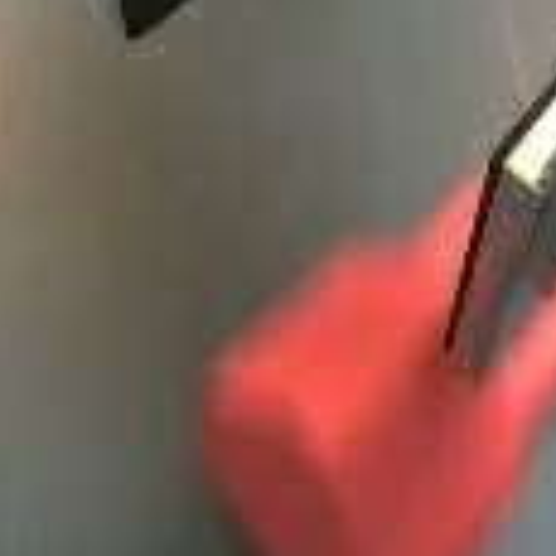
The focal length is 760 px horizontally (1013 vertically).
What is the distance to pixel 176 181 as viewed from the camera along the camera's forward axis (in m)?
0.21

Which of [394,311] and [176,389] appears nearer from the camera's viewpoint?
[394,311]

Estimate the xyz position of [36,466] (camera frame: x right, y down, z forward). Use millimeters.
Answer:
(-56, 33, 174)

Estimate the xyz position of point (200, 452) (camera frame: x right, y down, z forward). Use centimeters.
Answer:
(-1.8, 3.1, 17.7)

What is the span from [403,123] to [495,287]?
0.349 ft

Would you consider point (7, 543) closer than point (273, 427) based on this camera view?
No

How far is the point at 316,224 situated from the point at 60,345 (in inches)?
2.80

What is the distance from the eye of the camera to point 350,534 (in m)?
0.12

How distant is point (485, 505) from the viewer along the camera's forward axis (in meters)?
0.14

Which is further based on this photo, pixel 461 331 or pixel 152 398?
pixel 152 398

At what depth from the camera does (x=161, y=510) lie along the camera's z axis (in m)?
0.17

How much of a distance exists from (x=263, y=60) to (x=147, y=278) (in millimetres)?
67

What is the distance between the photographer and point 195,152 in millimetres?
214

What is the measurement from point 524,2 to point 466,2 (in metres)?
0.02

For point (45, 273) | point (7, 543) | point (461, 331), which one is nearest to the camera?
point (461, 331)

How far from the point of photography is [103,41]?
23.2 centimetres

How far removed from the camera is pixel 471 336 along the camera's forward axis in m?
0.13

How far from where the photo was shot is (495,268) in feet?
0.39

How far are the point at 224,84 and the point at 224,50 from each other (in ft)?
0.04

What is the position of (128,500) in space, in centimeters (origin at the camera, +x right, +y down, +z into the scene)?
(-3.4, 3.8, 17.2)

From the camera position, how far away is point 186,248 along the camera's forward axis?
20.1 cm

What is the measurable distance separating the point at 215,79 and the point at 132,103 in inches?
0.99

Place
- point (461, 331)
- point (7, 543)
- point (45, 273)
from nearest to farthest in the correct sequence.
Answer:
1. point (461, 331)
2. point (7, 543)
3. point (45, 273)
